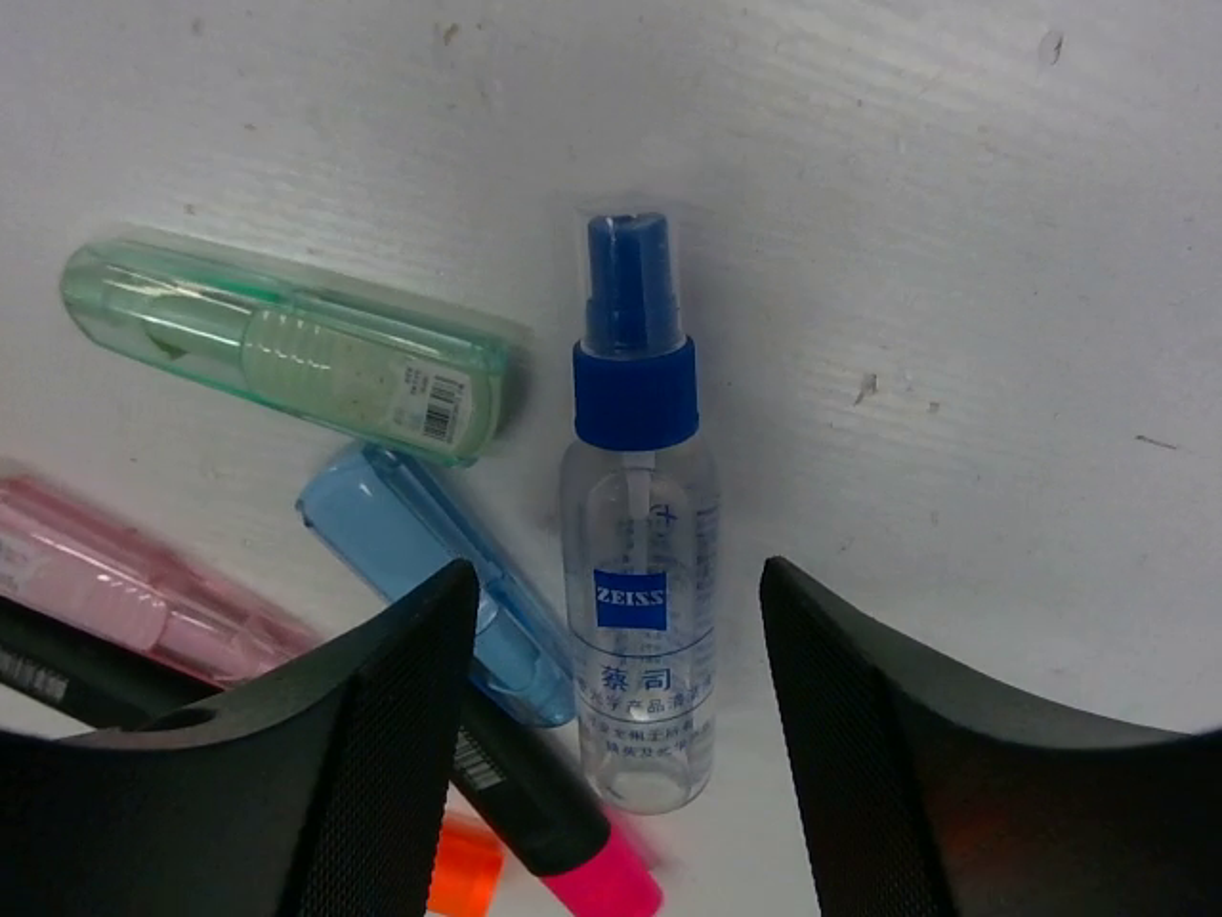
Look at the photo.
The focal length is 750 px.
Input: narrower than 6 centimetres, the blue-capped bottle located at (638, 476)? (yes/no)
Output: yes
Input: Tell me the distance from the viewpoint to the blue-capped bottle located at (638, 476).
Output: about 13.7 centimetres
